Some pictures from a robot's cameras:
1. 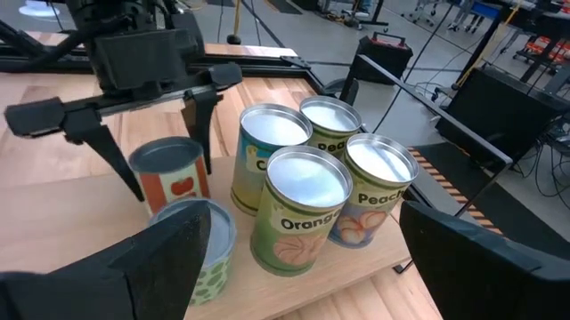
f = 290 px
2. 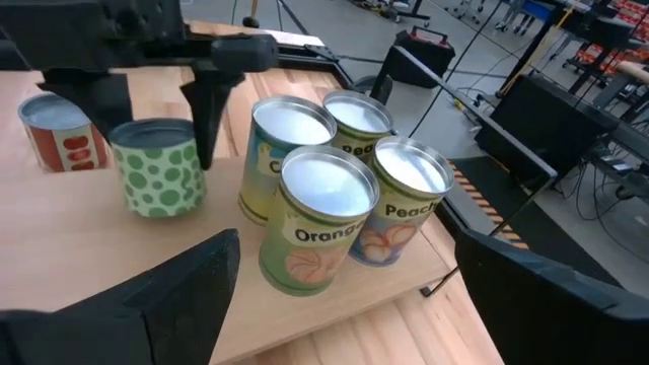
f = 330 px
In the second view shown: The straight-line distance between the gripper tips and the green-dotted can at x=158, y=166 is 0.171 m.
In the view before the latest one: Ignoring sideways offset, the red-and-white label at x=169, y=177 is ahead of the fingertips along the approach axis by 0.121 m.
